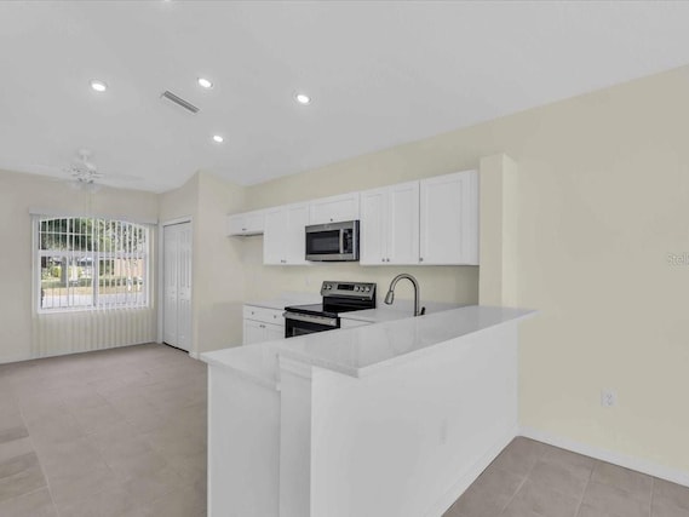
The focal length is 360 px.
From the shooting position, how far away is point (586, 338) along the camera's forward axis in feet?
8.84

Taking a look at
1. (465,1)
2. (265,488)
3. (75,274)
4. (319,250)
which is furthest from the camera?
(75,274)

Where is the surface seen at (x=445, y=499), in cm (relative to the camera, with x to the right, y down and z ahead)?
(56, 135, 205)

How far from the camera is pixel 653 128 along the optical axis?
2.47 metres

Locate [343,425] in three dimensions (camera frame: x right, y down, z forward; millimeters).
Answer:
(-5, 626, 1360)

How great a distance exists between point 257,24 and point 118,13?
3.30 ft

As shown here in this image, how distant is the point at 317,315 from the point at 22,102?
3.56 m

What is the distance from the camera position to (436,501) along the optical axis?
1.98 m

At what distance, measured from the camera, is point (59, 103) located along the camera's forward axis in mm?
3551

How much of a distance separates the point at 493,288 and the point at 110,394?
3.95 m

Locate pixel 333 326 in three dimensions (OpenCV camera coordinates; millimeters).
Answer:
(-104, 639, 3419)

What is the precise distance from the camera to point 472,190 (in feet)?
9.81

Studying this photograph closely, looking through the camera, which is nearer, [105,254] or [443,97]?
[443,97]

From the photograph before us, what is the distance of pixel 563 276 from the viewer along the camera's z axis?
110 inches

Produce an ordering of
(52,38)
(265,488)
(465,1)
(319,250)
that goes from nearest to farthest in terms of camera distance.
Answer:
1. (265,488)
2. (465,1)
3. (52,38)
4. (319,250)

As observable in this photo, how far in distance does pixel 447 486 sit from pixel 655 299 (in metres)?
1.84

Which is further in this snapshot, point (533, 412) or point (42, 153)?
point (42, 153)

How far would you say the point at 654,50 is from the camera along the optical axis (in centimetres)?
229

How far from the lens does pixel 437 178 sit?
3173 mm

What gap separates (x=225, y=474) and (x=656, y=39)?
338 centimetres

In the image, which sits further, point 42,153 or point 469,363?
point 42,153

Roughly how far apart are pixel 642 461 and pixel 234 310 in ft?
16.0

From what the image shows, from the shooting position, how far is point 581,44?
7.61ft
